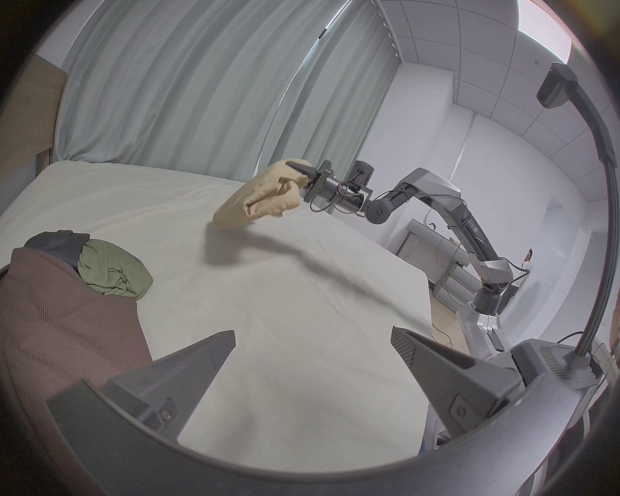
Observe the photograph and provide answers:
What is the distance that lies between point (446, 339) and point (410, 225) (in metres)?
1.534

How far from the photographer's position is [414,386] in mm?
229

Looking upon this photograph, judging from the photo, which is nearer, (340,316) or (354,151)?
(340,316)

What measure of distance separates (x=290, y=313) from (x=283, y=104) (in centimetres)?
145.8

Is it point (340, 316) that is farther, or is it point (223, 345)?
point (340, 316)

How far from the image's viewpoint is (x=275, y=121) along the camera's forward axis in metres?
1.110

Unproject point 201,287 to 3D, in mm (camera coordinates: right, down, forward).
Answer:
(-189, 68, 258)

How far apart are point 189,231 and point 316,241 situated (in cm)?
45.9

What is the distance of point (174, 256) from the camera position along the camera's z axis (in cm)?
28.0

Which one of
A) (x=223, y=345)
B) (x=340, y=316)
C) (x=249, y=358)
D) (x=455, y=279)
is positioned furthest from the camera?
(x=455, y=279)

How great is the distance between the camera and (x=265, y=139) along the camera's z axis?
116.3 centimetres

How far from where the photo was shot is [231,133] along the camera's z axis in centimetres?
95.2

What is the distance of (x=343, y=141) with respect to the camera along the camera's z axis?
1.723 meters

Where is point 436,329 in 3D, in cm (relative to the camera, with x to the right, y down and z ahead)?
(125.7, 80.4, 130.6)

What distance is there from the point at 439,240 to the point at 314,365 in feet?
7.930

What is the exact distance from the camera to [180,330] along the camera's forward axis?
0.179 metres

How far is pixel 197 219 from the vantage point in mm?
437

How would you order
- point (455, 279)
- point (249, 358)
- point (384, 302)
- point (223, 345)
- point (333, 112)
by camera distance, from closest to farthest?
point (223, 345) < point (249, 358) < point (384, 302) < point (333, 112) < point (455, 279)

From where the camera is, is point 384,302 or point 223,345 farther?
point 384,302

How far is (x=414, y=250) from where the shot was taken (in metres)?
2.340

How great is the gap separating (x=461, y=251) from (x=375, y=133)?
1930 mm

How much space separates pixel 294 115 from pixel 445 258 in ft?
8.793

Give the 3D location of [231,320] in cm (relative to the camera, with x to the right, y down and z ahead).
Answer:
(-12.2, 11.3, 23.3)
